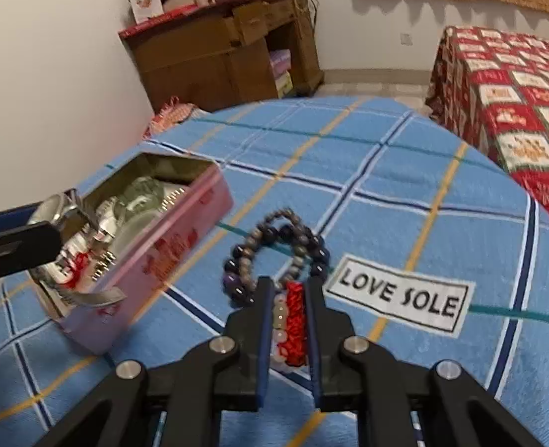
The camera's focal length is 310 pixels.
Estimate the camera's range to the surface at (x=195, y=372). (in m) 0.068 metres
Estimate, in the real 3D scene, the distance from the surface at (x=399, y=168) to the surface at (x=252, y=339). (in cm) 22.9 centimetres
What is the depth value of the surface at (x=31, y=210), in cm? 12.8 centimetres
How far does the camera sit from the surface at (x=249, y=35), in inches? 42.8 inches
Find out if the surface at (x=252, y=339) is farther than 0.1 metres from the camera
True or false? false
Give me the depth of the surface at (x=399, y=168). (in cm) 26.0 centimetres
